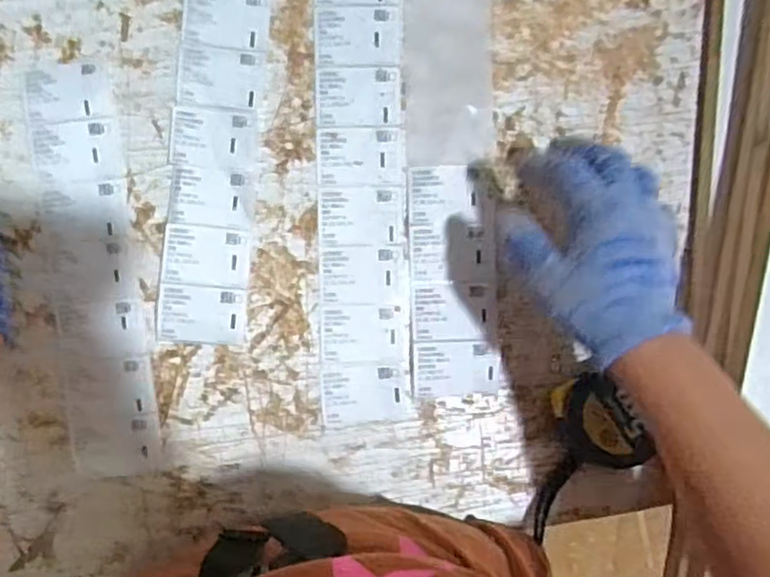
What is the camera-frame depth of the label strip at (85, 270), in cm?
47.1
